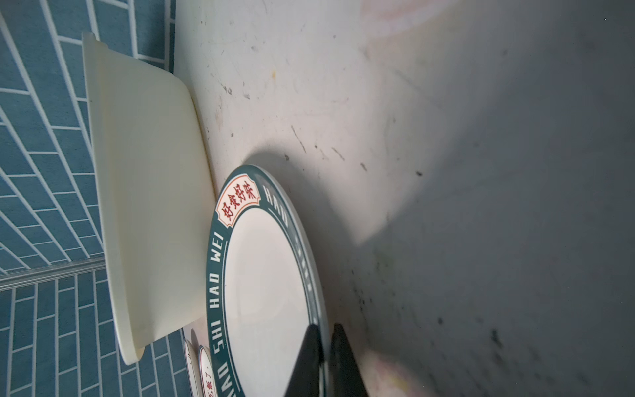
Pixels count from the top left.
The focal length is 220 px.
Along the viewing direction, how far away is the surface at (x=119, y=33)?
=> 32.3 centimetres
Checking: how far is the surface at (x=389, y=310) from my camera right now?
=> 8.5 centimetres
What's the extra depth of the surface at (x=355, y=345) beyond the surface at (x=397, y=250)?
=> 2.2 centimetres
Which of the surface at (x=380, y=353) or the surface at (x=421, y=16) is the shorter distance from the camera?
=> The surface at (x=421, y=16)
